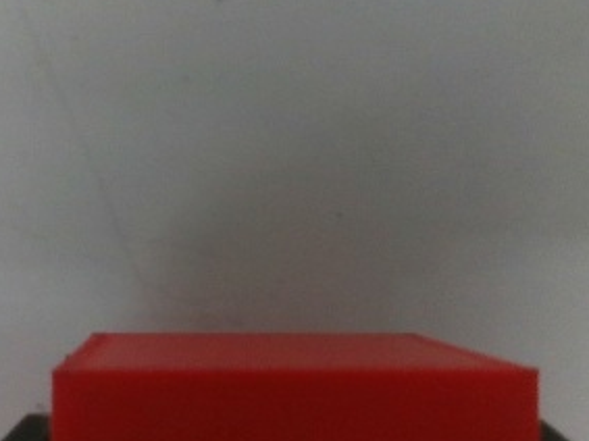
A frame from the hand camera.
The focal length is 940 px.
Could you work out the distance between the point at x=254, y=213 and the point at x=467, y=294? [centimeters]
About 3.8 cm, straight-line.
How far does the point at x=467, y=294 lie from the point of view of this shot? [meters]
Around 0.158 m.
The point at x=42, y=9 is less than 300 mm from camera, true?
yes
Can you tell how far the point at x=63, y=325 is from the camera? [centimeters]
I'd say 14.6 cm.
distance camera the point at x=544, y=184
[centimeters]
16.3 cm.
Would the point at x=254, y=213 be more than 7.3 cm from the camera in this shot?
yes
